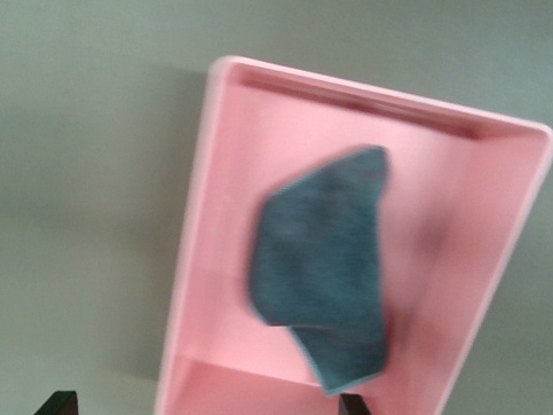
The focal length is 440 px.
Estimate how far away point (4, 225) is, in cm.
45.5
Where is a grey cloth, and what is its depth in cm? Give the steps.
Position in the image: (314, 268)
Opposite edges: (250, 270), (379, 270)
Apparent size = 379 - 250 = 129 px
True size: about 12.6 cm
Depth = focal length * true size / apparent size = 440 * 12.6 / 129 = 43.0 cm
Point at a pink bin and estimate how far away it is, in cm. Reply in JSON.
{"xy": [237, 384], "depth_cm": 47.4}
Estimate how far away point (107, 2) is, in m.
0.385
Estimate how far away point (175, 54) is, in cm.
39.5
